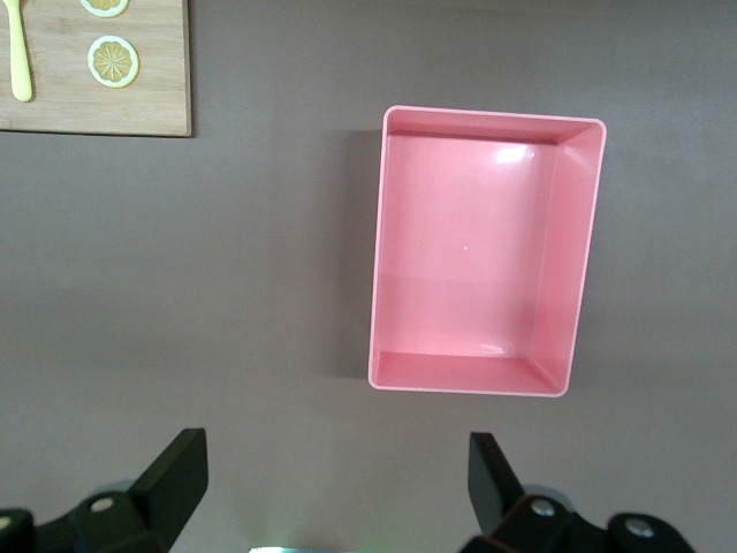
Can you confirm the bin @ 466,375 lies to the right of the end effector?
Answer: Yes
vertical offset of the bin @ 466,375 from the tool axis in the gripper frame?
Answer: Move the gripper 10.9 centimeters down.
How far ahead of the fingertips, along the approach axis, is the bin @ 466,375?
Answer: 39.1 centimeters or so.
